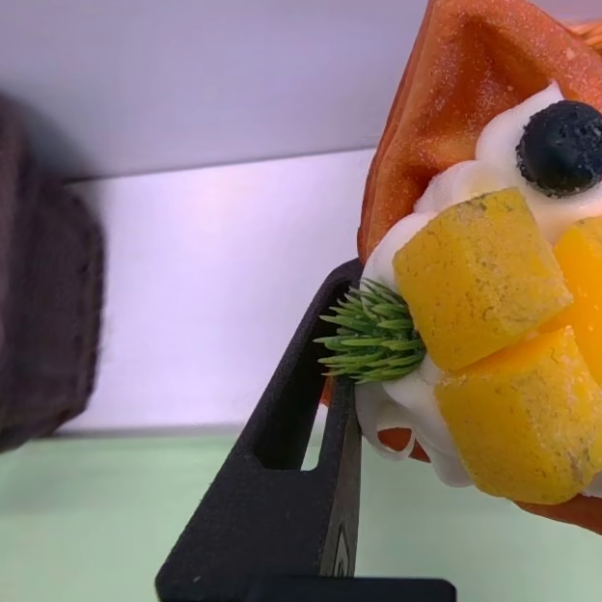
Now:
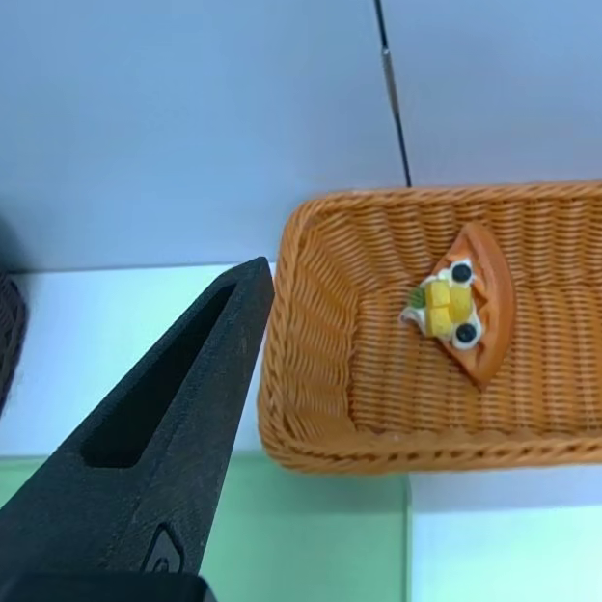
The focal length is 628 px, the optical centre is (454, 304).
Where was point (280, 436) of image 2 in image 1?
hidden
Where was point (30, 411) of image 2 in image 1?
[129, 367]
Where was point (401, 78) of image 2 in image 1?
out of view
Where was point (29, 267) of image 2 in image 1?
[92, 173]
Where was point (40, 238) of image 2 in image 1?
[95, 134]
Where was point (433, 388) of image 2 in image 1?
out of view
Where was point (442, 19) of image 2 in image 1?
out of view
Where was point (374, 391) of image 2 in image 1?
hidden
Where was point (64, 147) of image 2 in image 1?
out of view
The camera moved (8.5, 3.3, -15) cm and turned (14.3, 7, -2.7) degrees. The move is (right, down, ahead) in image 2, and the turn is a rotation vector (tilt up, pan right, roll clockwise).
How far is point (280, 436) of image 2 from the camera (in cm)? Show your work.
Match in image 1: hidden, so can't triangulate
Estimated depth ~ 36.7 cm
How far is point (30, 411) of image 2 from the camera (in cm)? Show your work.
Match in image 1: (129, 367)
Lens distortion: small
Without the rotation = (129, 367) rotated by (-14.3, -7, 2.7) degrees = (-6, 525)
Disparity in y = 525 - 411 = 114 px
Pixels from centre = 525 - 304 = 221 px
Depth = (focal length * move down - pixels from centre * move ahead) / disparity = (628 * 3.3 - 221 * (-15)) / 114 = (2072.4 - (-3315)) / 114 = 5387.4 / 114 = 47.3 cm
